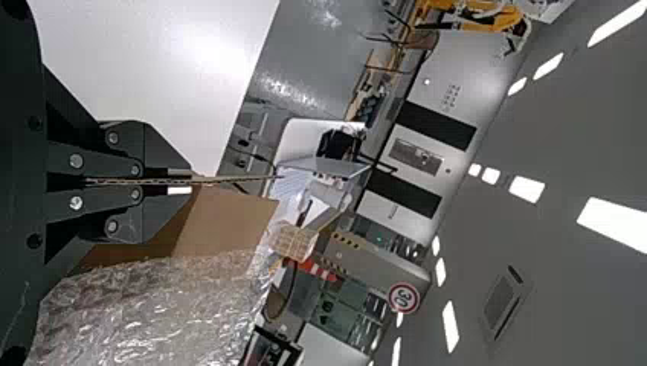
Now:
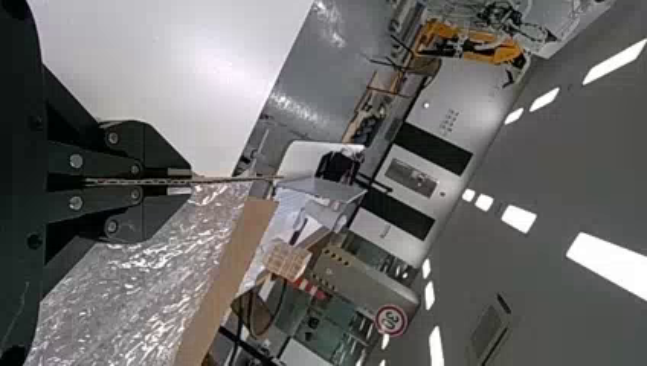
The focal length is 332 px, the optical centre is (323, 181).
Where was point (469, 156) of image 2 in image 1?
[473, 130]
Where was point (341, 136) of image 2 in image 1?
[341, 118]
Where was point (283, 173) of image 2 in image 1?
[283, 152]
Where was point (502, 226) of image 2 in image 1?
[510, 198]
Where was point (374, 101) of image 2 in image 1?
[373, 80]
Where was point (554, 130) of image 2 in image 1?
[559, 97]
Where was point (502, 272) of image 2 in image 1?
[513, 243]
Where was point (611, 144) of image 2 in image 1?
[619, 105]
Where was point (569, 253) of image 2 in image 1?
[580, 220]
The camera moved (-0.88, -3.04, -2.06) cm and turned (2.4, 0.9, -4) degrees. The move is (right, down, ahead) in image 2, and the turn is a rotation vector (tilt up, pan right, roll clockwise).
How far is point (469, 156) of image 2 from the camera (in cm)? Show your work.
Match in image 1: (473, 130)
Lens distortion: small
Corrected for the turn = (473, 130) rotated by (-2.4, -0.9, 4) degrees = (469, 155)
Disparity in y = 155 - 156 = -1 px, too small to triangulate
Depth by eye ≈ 968.6 cm
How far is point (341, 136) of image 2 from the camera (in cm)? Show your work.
Match in image 1: (341, 118)
Lens distortion: small
Corrected for the turn = (341, 118) rotated by (-2.4, -0.9, 4) degrees = (340, 134)
Disparity in y = 134 - 136 = -2 px, too small to triangulate
Depth by eye ≈ 435.3 cm
